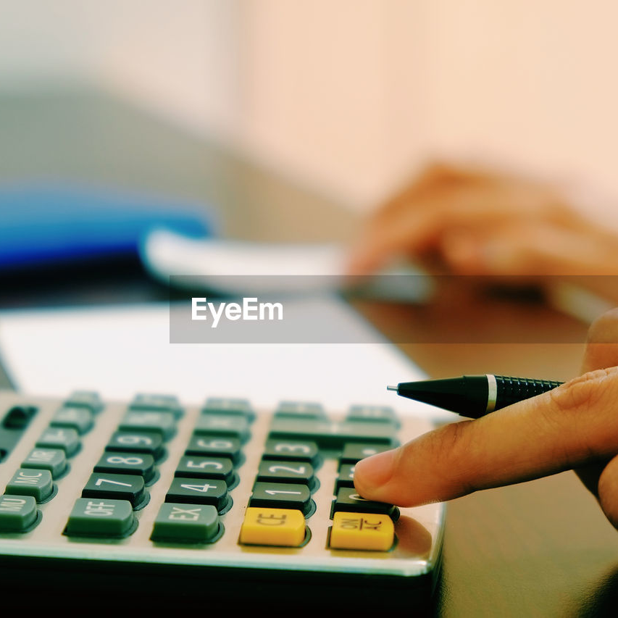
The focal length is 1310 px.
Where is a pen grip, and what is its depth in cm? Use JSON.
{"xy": [519, 389], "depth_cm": 32.2}
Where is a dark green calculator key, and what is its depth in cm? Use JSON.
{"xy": [332, 432], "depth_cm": 35.9}
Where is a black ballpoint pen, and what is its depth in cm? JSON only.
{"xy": [474, 392], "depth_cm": 31.5}
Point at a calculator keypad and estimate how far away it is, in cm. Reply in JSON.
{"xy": [176, 481], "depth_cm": 32.8}
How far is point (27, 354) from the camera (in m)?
0.464
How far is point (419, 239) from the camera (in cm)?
60.6
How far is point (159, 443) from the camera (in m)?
0.348
